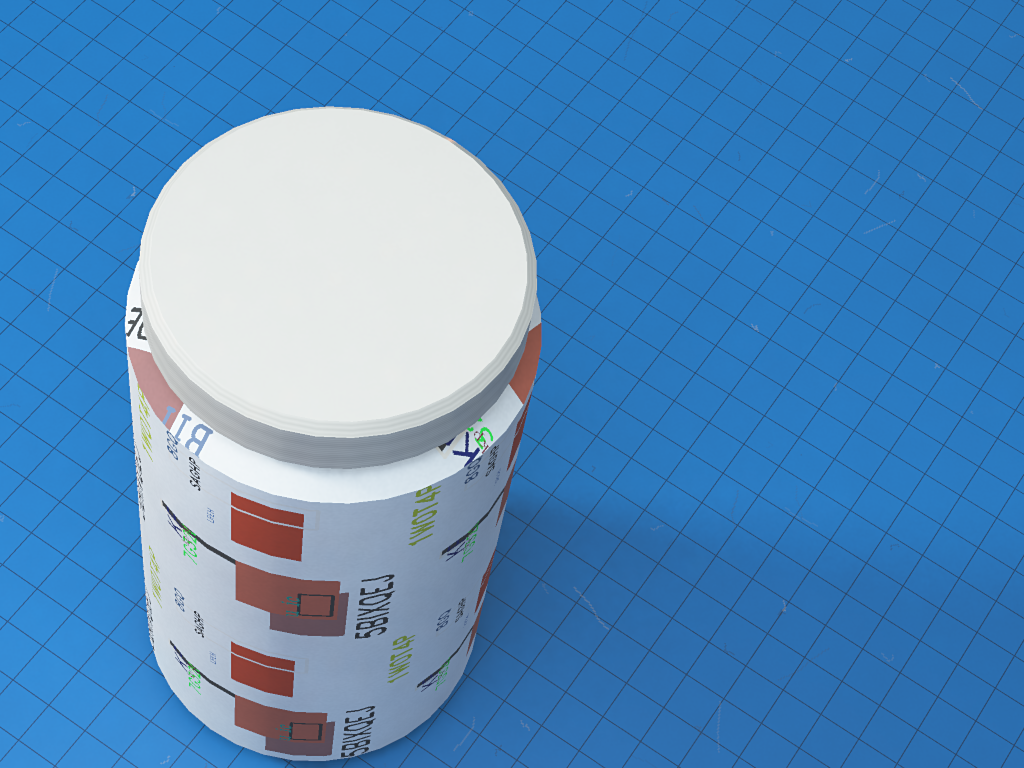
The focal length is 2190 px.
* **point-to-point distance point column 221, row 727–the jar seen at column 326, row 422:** 14 cm
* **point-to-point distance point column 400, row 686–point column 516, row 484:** 9 cm
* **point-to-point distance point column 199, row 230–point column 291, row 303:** 2 cm
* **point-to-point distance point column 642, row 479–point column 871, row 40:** 16 cm
